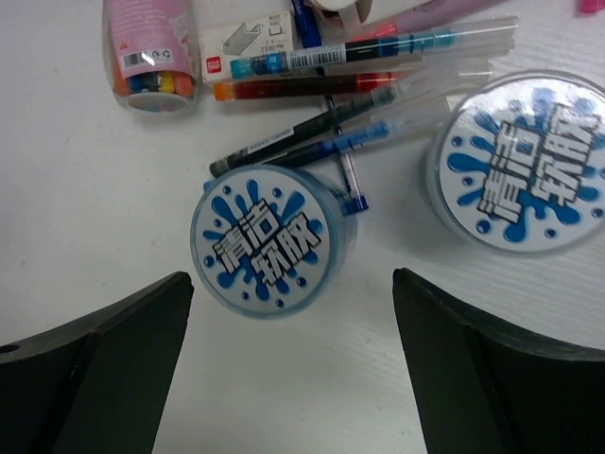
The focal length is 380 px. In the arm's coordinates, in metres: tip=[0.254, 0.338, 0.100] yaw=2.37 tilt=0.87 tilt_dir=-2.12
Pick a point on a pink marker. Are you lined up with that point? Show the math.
Pink marker: at (433, 13)
Going straight down, the gripper lands at: (291, 278)
Error right in the image ≈ 0.059 m
Error up in the image ≈ 0.126 m
Image right, in the arm's axes = (cos(yaw), sin(yaw)) = (cos(2.37), sin(2.37)) = (-0.717, 0.697)
Image up, in the arm's axes = (-sin(yaw), cos(yaw)) = (-0.697, -0.717)
Move = error right × image right + error up × image up = 0.059 × (-0.717, 0.697) + 0.126 × (-0.697, -0.717) = (-0.130, -0.049) m
New position = tip + move = (0.254, 0.338) + (-0.130, -0.049) = (0.124, 0.289) m
Distance to move = √((-0.130)² + (-0.049)²) = 0.139 m
Lined up (within 0.02 m)? 0.139 ≥ 0.02, so no
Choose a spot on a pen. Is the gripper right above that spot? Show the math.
Pen: at (460, 37)
Going straight down, the gripper lands at: (291, 278)
Error right in the image ≈ 0.072 m
Error up in the image ≈ 0.113 m
Image right, in the arm's axes = (cos(yaw), sin(yaw)) = (cos(2.37), sin(2.37)) = (-0.717, 0.697)
Image up, in the arm's axes = (-sin(yaw), cos(yaw)) = (-0.697, -0.717)
Move = error right × image right + error up × image up = 0.072 × (-0.717, 0.697) + 0.113 × (-0.697, -0.717) = (-0.130, -0.031) m
New position = tip + move = (0.254, 0.338) + (-0.130, -0.031) = (0.124, 0.307) m
Distance to move = √((-0.130)² + (-0.031)²) = 0.134 m
Lined up (within 0.02 m)? 0.134 ≥ 0.02, so no
